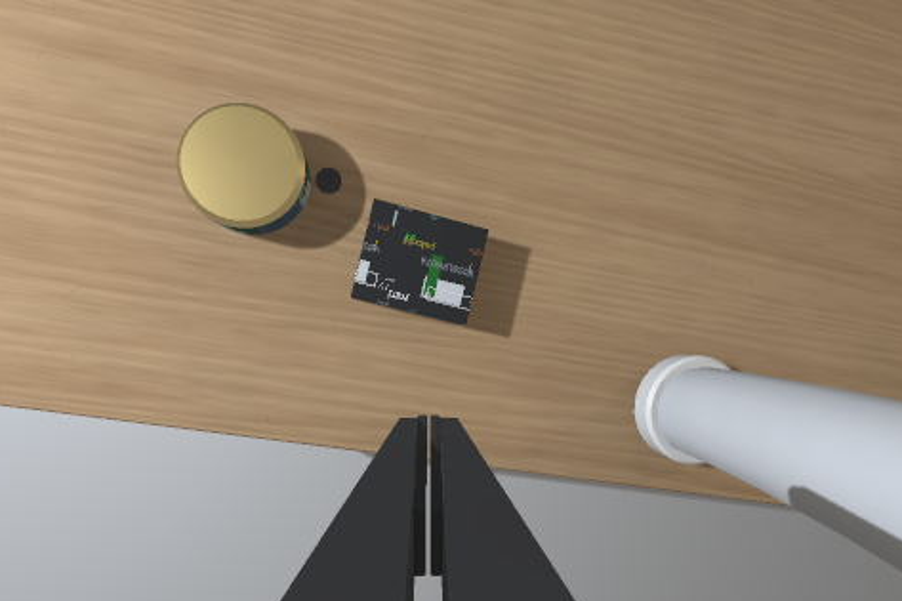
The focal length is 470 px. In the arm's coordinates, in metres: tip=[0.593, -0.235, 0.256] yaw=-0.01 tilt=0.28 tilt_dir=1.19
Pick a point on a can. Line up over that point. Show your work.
Can: pixel (243, 168)
Going straight down, the gripper lands at: (395, 362)
Offset right in the picture ~ -0.104 m
Offset up in the picture ~ 0.135 m
Picture right, in the arm's axes = (cos(yaw), sin(yaw)) = (cos(-0.01), sin(-0.01)) = (1.000, -0.010)
Picture up, in the arm's axes = (-sin(yaw), cos(yaw)) = (0.010, 1.000)
Move = offset right * picture right + offset up * picture up = -0.104 * (1.000, -0.010) + 0.135 * (0.010, 1.000) = (-0.103, 0.136) m
Goal = tip + move = (0.593, -0.235) + (-0.103, 0.136) = (0.490, -0.099) m
Length of the move = sqrt((-0.103)**2 + 0.136**2) = 0.171 m
Lined up to begin with (within 0.02 m)? 0.171 >= 0.02, so no
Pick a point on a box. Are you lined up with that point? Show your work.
Box: pixel (418, 262)
Going straight down, the gripper lands at: (395, 362)
Offset right in the picture ~ 0.015 m
Offset up in the picture ~ 0.075 m
Picture right, in the arm's axes = (cos(yaw), sin(yaw)) = (cos(-0.01), sin(-0.01)) = (1.000, -0.010)
Picture up, in the arm's axes = (-sin(yaw), cos(yaw)) = (0.010, 1.000)
Move = offset right * picture right + offset up * picture up = 0.015 * (1.000, -0.010) + 0.075 * (0.010, 1.000) = (0.016, 0.075) m
Goal = tip + move = (0.593, -0.235) + (0.016, 0.075) = (0.609, -0.160) m
Length of the move = sqrt(0.016**2 + 0.075**2) = 0.077 m
Lined up (within 0.02 m)? 0.077 >= 0.02, so no
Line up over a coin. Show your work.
Coin: pixel (328, 180)
Going straight down, the gripper lands at: (395, 362)
Offset right in the picture ~ -0.050 m
Offset up in the picture ~ 0.140 m
Picture right, in the arm's axes = (cos(yaw), sin(yaw)) = (cos(-0.01), sin(-0.01)) = (1.000, -0.010)
Picture up, in the arm's axes = (-sin(yaw), cos(yaw)) = (0.010, 1.000)
Move = offset right * picture right + offset up * picture up = -0.050 * (1.000, -0.010) + 0.140 * (0.010, 1.000) = (-0.049, 0.141) m
Goal = tip + move = (0.593, -0.235) + (-0.049, 0.141) = (0.544, -0.094) m
Length of the move = sqrt((-0.049)**2 + 0.141**2) = 0.149 m
Lined up to begin with (within 0.02 m)? 0.149 >= 0.02, so no
